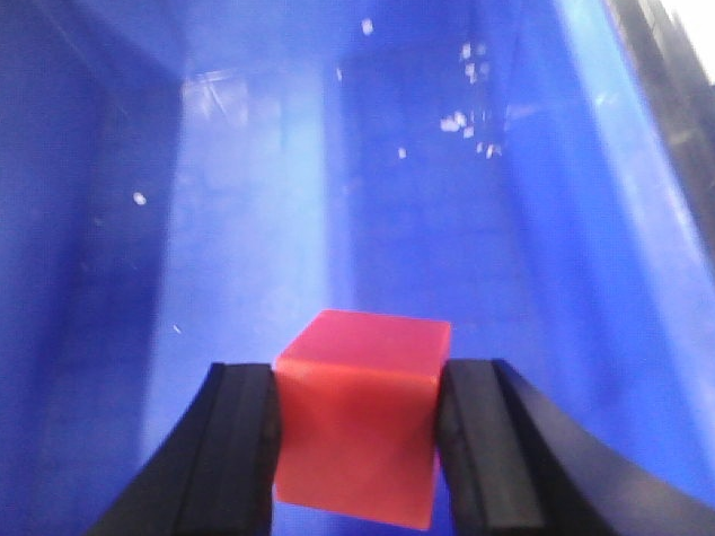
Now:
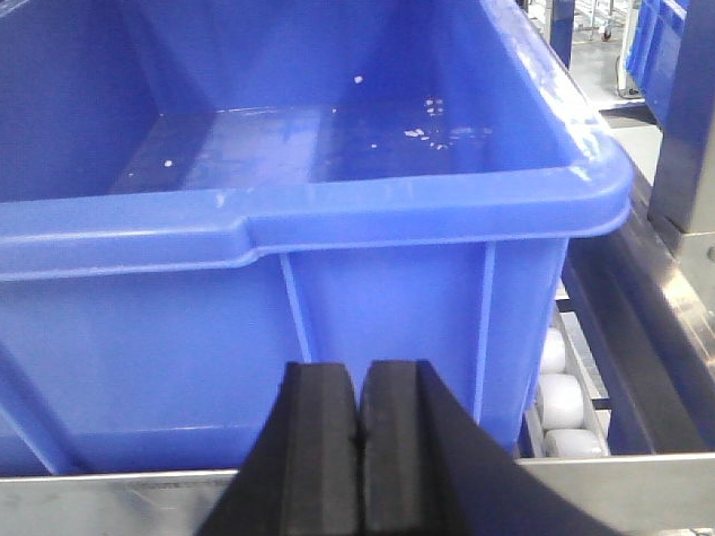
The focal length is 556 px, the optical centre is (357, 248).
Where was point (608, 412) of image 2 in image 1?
out of view
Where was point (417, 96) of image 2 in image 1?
[450, 40]
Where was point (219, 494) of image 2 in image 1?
out of view
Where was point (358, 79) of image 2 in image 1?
[367, 27]
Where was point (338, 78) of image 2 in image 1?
[342, 25]
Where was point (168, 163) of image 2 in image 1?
[139, 197]
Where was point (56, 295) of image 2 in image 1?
out of view
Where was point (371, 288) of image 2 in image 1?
out of view
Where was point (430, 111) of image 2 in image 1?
[469, 71]
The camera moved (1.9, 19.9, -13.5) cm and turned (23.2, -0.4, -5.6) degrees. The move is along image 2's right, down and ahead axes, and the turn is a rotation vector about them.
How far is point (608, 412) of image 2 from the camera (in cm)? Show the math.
In image 1: out of view, so can't triangulate
Estimated depth ≈ 36.7 cm
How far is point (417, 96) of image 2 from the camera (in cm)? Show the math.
In image 1: (450, 40)
Lens distortion: small
Without the rotation = (450, 40) rotated by (-23.2, 0.4, 5.6) degrees = (456, 283)
Disparity in y = 283 - 96 = 187 px
Pixels from centre = 283 - 248 = 35 px
Depth = (focal length * move down - pixels from centre * move ahead) / disparity = (556 * 19.9 - 35 * (-13.5)) / 187 = (11064.4 - (-472.5)) / 187 = 11536.9 / 187 = 61.7 cm
